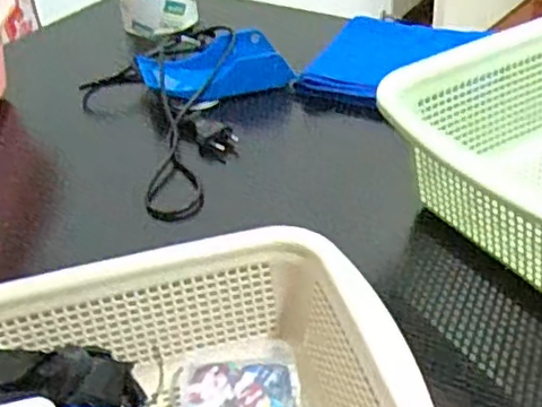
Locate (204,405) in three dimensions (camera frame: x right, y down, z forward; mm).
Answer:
(-36, 111, 394)

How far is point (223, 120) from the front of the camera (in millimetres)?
659

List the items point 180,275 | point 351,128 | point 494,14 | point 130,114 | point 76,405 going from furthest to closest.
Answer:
point 494,14, point 130,114, point 351,128, point 180,275, point 76,405

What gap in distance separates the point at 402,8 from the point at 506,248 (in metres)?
1.921

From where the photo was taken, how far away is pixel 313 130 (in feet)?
2.273

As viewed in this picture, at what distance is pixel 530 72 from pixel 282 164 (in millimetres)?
232

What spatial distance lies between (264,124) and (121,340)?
0.309 metres

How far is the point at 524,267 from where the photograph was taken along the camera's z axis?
45.7 centimetres

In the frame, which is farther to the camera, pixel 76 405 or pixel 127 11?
pixel 127 11

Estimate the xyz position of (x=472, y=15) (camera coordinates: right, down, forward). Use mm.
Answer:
(592, -552, 2082)

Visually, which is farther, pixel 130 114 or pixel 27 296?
pixel 130 114

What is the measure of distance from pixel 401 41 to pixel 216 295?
1.432ft

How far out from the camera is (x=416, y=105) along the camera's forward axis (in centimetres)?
51.5

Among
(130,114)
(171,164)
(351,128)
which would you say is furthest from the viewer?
(130,114)

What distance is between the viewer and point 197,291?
417mm

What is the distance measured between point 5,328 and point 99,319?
1.98 inches

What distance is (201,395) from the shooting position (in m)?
0.401

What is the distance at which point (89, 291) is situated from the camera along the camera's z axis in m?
0.400

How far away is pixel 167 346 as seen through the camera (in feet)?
1.392

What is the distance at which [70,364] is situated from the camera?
1.191 feet

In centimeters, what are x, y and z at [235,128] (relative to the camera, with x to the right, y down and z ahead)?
(-3.2, -6.9, 65.2)

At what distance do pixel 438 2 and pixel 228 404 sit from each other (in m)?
1.818

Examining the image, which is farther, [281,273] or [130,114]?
[130,114]
